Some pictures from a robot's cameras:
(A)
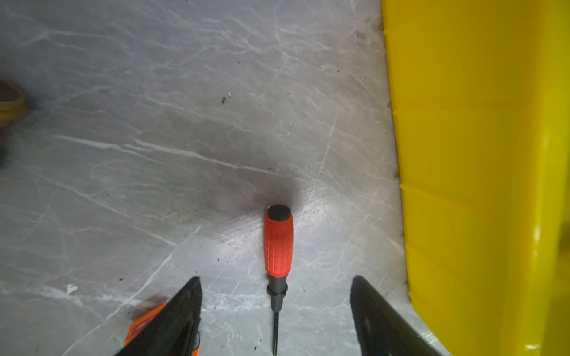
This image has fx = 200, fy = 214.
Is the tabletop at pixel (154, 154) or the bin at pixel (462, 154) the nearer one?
the bin

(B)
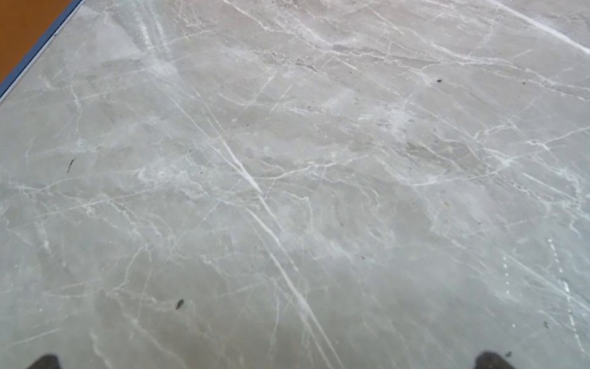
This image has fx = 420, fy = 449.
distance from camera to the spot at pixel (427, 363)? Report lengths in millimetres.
about 162 mm

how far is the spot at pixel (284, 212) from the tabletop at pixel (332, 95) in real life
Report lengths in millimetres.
about 79 mm

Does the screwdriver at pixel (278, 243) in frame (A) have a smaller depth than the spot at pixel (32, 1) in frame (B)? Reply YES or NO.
YES

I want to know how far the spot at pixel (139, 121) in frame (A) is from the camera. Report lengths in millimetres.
about 115 mm

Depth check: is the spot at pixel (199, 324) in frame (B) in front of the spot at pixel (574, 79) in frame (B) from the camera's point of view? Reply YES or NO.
YES

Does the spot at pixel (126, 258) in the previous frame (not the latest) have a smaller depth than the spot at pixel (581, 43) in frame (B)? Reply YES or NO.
YES

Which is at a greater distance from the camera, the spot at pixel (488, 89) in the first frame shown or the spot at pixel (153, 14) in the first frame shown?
the spot at pixel (153, 14) in the first frame shown

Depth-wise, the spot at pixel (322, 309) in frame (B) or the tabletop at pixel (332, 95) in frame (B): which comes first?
the spot at pixel (322, 309) in frame (B)

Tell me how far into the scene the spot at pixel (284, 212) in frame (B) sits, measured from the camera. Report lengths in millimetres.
about 202 mm

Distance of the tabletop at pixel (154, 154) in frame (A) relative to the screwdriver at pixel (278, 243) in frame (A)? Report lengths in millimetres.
about 90 mm

